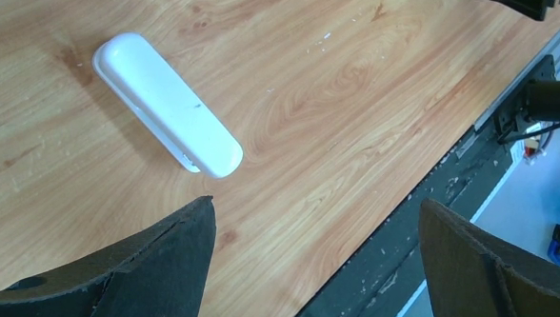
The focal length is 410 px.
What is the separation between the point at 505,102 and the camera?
57.9 centimetres

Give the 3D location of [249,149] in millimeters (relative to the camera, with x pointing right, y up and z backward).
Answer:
(-24, 7, -342)

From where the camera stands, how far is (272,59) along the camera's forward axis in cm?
34.4

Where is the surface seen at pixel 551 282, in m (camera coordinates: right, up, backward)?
(0.051, -0.023, -0.073)

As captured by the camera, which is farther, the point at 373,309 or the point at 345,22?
the point at 373,309

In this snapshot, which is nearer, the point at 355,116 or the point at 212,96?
the point at 212,96

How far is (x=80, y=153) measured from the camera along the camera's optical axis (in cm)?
27.2

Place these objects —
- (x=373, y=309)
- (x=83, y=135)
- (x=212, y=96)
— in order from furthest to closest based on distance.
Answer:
(x=373, y=309) → (x=212, y=96) → (x=83, y=135)

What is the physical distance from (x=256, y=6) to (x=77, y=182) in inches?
7.20

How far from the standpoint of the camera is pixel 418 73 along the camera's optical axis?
0.457m

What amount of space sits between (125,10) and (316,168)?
0.204 m

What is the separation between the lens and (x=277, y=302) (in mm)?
381

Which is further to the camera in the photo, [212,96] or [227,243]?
[227,243]

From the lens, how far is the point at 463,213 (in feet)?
1.783

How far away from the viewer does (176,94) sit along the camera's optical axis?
0.253 meters

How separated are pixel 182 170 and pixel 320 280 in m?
0.186

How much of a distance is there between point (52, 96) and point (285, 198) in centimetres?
19.3

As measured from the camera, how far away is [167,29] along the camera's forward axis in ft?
0.956

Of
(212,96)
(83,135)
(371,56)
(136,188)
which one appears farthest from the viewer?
(371,56)

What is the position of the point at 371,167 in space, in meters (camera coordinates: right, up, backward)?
(0.098, -0.009, -0.432)

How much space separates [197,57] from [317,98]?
119 mm

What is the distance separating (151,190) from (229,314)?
0.424ft

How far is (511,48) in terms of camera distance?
57.8cm
